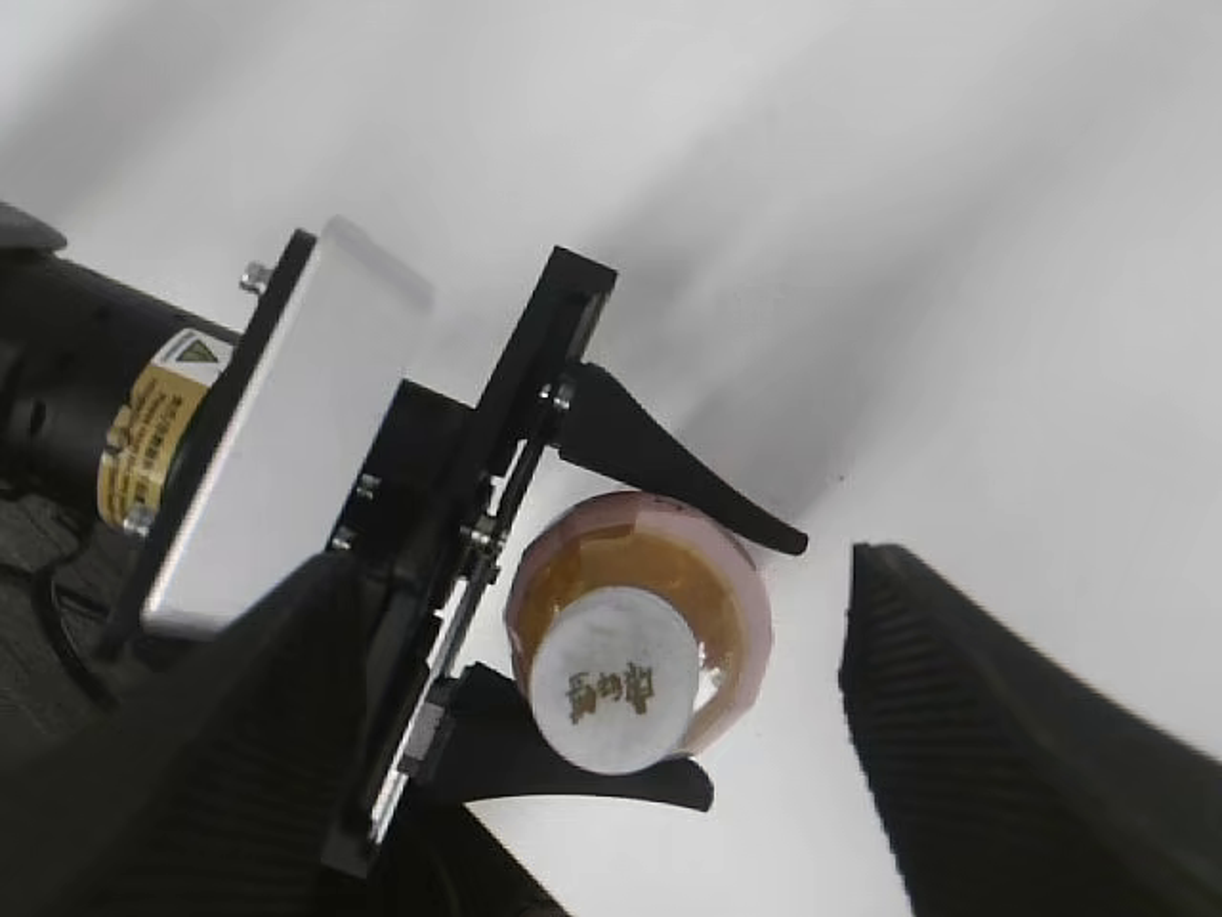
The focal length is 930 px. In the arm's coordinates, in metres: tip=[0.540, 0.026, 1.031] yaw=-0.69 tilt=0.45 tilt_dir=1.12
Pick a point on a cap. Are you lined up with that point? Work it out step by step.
Cap: at (615, 677)
Where the gripper would land: (642, 544)
Gap right in the picture: about -0.002 m
Gap up in the picture: about -0.018 m
Picture right, in the arm's axes = (cos(yaw), sin(yaw)) = (cos(-0.69), sin(-0.69)) = (0.771, -0.637)
Picture up, in the arm's axes = (-sin(yaw), cos(yaw)) = (0.637, 0.771)
Move = gap right * picture right + gap up * picture up = -0.002 * (0.771, -0.637) + (-0.018) * (0.637, 0.771) = (-0.013, -0.013) m
Target = tip + move = (0.540, 0.026) + (-0.013, -0.013) = (0.527, 0.013) m
Distance to move = sqrt((-0.013)^2 + (-0.013)^2) = 0.018 m
Lined up (within 0.02 m)? 0.018 < 0.02, so yes
